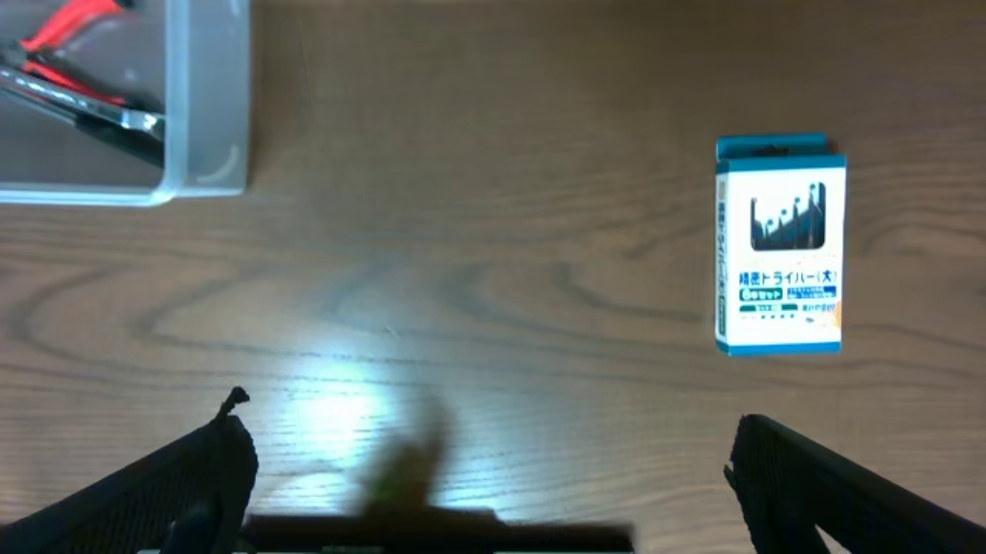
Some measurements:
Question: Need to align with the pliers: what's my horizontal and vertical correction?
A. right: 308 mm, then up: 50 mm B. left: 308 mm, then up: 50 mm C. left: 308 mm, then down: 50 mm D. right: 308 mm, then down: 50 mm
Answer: B.

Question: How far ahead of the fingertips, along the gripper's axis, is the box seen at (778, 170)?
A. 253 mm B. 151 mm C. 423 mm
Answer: A.

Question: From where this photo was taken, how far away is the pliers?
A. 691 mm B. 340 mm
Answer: B.

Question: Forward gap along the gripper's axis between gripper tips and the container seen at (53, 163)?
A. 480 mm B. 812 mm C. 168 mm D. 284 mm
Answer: D.

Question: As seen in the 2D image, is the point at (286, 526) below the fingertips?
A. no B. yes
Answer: B.

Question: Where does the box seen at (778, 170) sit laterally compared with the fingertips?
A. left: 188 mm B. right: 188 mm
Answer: B.

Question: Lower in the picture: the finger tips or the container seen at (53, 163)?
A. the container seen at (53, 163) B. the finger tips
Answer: B.

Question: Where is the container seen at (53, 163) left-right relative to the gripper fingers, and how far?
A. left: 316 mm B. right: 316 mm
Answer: A.

